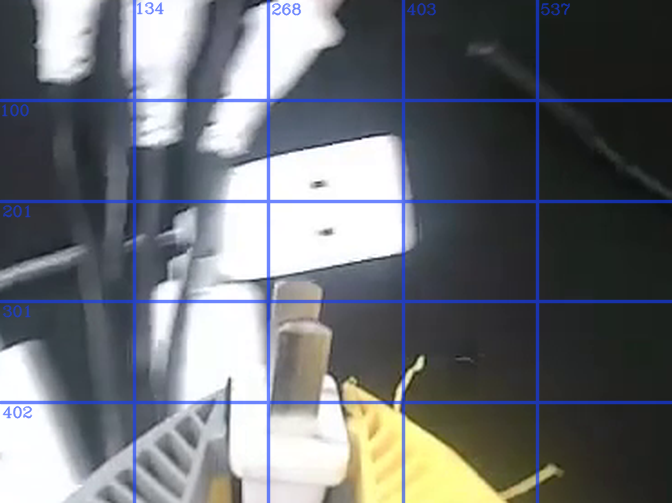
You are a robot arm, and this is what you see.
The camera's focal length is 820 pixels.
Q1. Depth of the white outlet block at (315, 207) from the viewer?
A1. 21.3 centimetres

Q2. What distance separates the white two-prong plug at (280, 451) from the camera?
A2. 11.4 centimetres

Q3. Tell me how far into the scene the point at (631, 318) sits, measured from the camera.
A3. 23.2 centimetres

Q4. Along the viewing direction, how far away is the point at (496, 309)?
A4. 23.0 centimetres

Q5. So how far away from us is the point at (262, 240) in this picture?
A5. 21.3 centimetres

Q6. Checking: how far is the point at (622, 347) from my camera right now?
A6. 23.3 centimetres

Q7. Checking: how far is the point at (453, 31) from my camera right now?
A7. 22.0 centimetres

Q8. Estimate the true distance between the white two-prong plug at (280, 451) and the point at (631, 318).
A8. 15.0 centimetres

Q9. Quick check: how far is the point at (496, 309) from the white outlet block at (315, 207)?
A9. 6.0 centimetres

